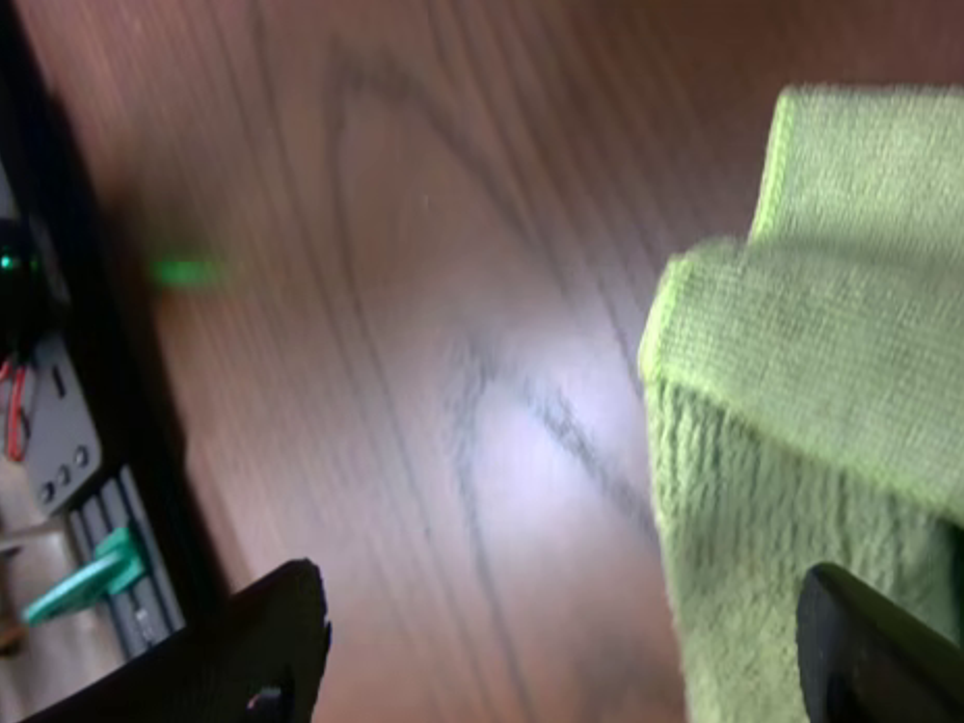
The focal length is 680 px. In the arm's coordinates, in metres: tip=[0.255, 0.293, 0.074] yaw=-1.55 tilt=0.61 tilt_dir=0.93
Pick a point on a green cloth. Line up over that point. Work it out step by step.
Green cloth: pixel (931, 362)
Going straight down, the gripper lands at: (722, 485)
Error right in the picture ≈ 0.045 m
Error up in the picture ≈ 0.036 m
Picture right, in the arm's axes = (cos(yaw), sin(yaw)) = (cos(-1.55), sin(-1.55)) = (0.021, -1.000)
Picture up, in the arm's axes = (-sin(yaw), cos(yaw)) = (1.000, 0.021)
Move = error right × picture right + error up × picture up = 0.045 × (0.021, -1.000) + 0.036 × (1.000, 0.021) = (0.037, -0.044) m
Goal = tip + move = (0.255, 0.293) + (0.037, -0.044) = (0.292, 0.249) m
Length of the move = √(0.037² + (-0.044)²) = 0.057 m
Lined up before moving (within 0.02 m)? 0.057 ≥ 0.02, so no
